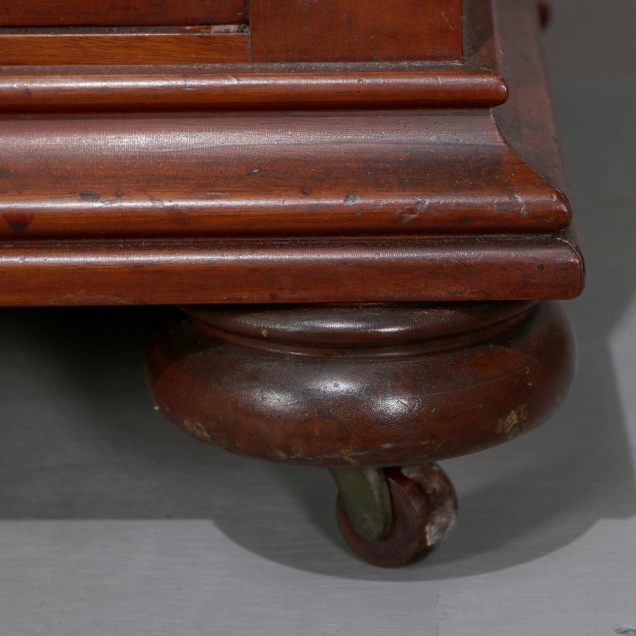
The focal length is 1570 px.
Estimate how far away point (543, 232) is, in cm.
41.4
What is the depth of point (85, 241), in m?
0.42
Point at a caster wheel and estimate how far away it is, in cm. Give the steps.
Position in the image: (408, 517)
Edge pixels: (360, 556), (450, 481)
Apparent span = √((450 − 360)² + (556 − 481)²) = 117 px
Physical span ≈ 3.6 cm
Depth = focal length × physical span / apparent span = 1570 × 3.6 / 117 = 48.3 cm
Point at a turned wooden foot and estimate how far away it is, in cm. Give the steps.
Position in the image: (366, 397)
Edge pixels: (150, 384), (554, 406)
Apparent span = √((554 − 150)² + (406 − 384)²) = 405 px
Physical span ≈ 11.2 cm
Depth = focal length × physical span / apparent span = 1570 × 11.2 / 405 = 43.4 cm
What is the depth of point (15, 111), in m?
0.42
